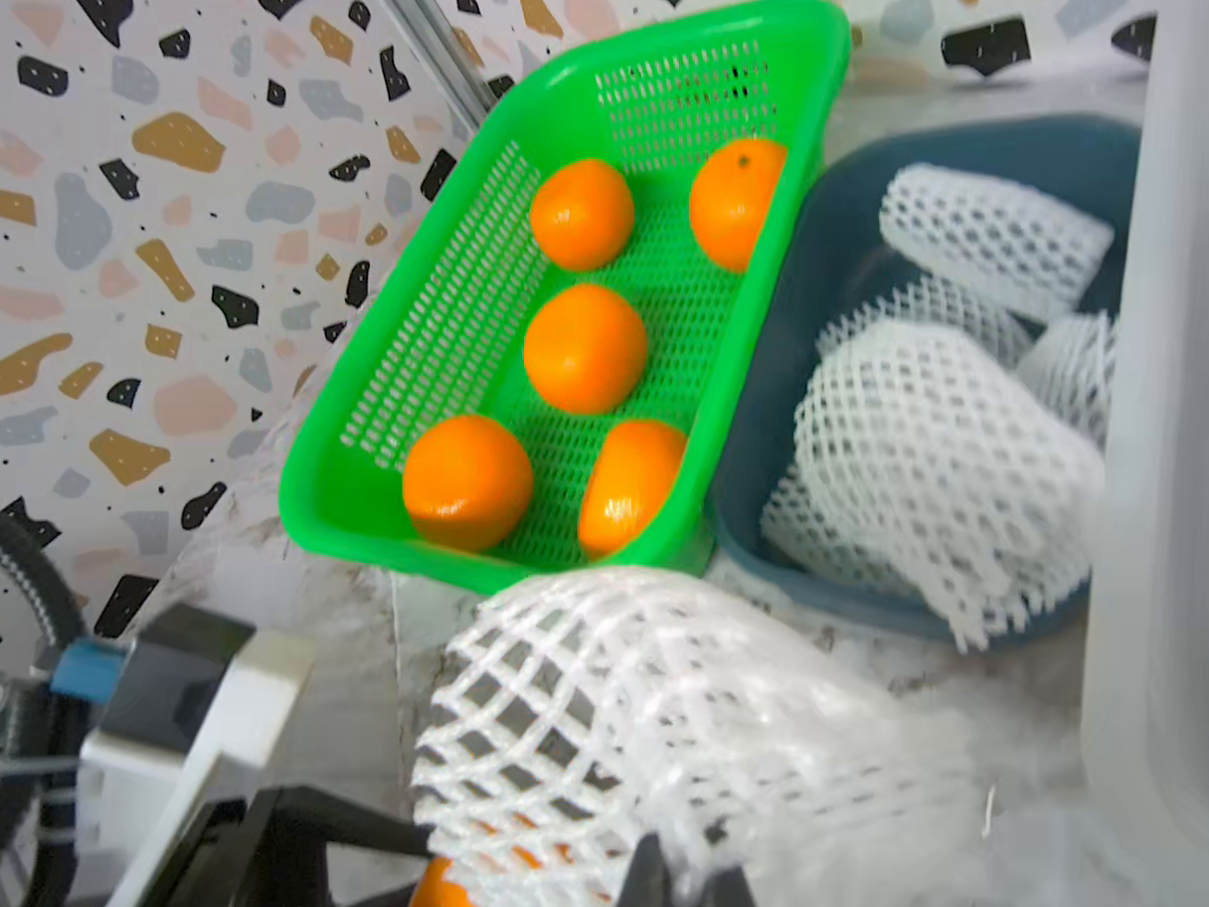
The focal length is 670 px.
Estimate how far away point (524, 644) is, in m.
0.115
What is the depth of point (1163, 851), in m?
0.152
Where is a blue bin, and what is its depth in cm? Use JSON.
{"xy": [1073, 153], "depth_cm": 32.0}
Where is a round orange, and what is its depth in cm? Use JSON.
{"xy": [583, 203], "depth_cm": 46.0}
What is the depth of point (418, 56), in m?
0.686
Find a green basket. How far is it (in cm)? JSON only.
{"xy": [655, 95], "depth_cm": 47.2}
